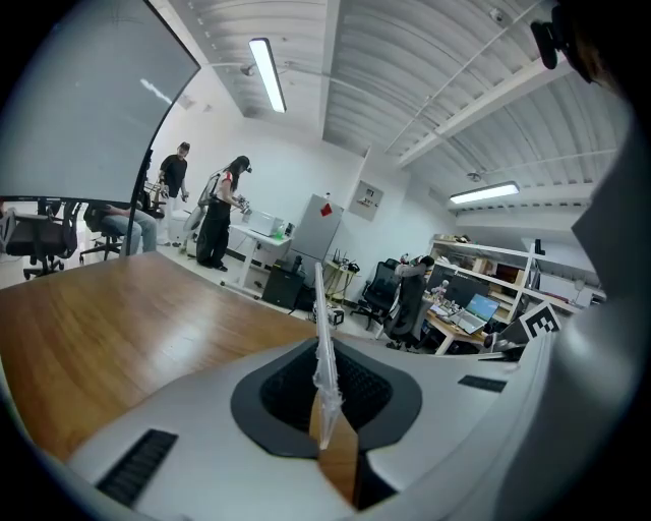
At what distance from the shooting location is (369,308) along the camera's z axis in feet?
9.373

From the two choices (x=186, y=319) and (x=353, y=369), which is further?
(x=186, y=319)

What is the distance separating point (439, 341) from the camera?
1334 mm

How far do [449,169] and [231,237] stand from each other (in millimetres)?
4214

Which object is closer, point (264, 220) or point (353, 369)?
point (353, 369)

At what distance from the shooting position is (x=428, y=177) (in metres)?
2.640

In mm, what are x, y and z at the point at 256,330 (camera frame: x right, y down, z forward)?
(-181, 201, 382)

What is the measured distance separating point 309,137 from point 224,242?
2.512m

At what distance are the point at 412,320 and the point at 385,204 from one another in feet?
6.892

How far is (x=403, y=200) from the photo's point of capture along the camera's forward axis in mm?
2804

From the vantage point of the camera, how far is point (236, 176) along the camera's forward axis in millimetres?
1744

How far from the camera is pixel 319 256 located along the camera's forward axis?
7.632ft

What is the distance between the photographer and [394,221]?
8.965 feet

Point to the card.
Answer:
(321, 335)

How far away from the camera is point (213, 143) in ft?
7.727

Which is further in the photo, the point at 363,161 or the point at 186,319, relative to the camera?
the point at 363,161

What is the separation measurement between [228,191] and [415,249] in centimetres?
347.4

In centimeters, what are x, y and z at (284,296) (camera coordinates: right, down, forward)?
(-48.0, 49.6, 187.3)
